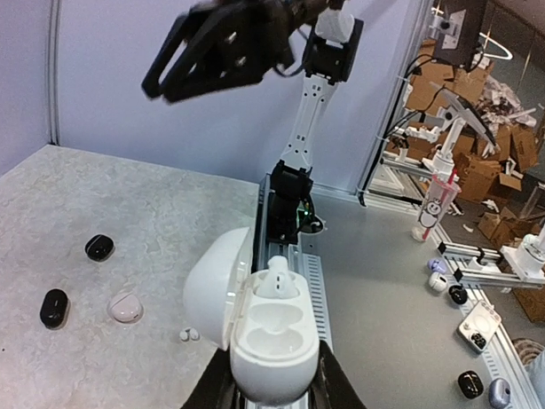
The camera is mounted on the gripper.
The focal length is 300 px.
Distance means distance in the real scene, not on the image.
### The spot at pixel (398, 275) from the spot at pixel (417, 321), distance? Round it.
13 centimetres

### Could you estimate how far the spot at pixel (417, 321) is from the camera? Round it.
51 centimetres

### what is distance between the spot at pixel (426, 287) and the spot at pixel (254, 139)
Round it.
59 centimetres

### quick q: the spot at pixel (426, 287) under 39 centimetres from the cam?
No

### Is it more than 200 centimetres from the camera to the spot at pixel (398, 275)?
No

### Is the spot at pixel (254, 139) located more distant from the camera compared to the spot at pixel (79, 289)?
Yes

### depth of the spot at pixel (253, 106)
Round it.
79 centimetres

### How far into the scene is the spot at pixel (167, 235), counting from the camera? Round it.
58 centimetres

